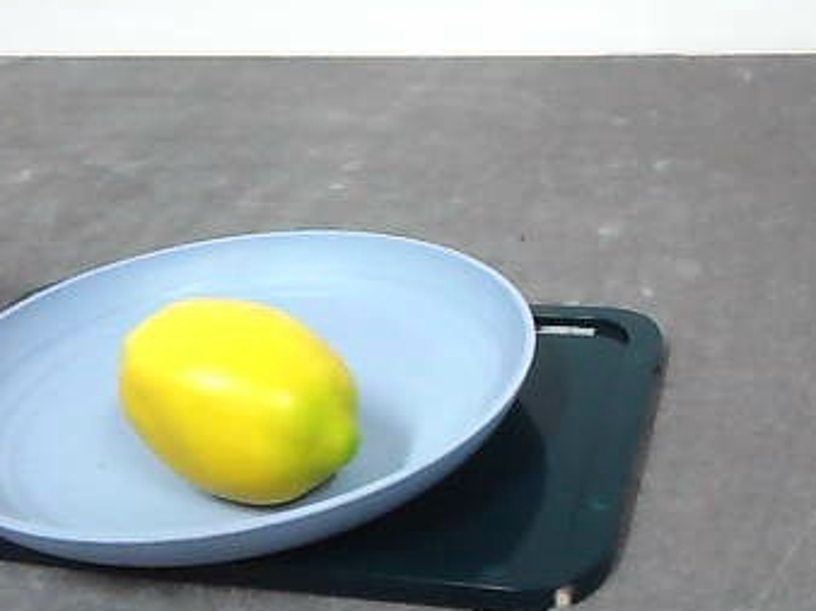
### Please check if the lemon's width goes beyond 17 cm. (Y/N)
N.

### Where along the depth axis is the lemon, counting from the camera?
About 30.7 cm.

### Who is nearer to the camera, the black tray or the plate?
The black tray.

